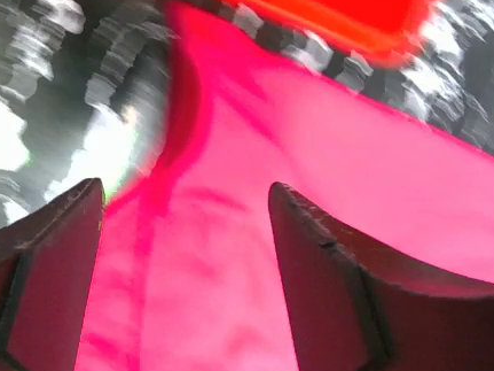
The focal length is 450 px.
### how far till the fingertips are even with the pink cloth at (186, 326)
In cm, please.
1.4 centimeters

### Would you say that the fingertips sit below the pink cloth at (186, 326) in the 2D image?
no

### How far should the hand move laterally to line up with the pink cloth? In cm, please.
0.2 centimeters left

